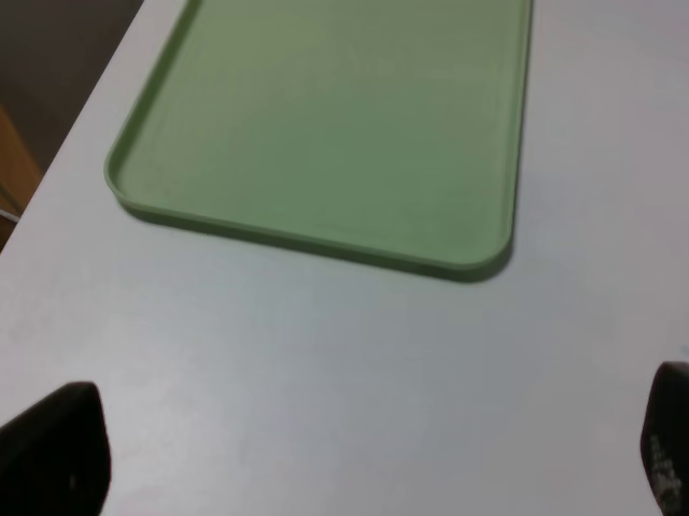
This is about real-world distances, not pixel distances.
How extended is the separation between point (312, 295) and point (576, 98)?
0.253 metres

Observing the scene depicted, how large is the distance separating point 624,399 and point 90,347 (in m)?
0.301

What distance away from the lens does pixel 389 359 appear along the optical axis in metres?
0.376

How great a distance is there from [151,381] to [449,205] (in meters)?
0.214

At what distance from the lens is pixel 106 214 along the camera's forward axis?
422mm

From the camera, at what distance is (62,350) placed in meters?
0.371

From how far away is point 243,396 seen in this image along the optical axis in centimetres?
36.1

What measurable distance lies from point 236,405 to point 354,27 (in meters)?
0.316

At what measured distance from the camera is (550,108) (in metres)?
0.482

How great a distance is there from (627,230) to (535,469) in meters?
0.172

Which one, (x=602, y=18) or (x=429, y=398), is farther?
(x=602, y=18)

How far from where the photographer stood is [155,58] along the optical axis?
500 mm

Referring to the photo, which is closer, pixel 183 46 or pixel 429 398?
pixel 429 398

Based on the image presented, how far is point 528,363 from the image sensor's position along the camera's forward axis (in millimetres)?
377

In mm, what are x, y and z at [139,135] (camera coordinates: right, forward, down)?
(-141, 455, -82)

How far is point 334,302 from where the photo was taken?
1.292ft

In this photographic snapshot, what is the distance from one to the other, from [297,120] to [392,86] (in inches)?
3.07

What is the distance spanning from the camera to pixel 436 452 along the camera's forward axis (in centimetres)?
34.9

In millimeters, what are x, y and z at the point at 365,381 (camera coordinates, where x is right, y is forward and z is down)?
(12, 368, 71)

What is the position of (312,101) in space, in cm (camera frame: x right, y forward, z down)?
(-2.3, 47.7, -11.1)
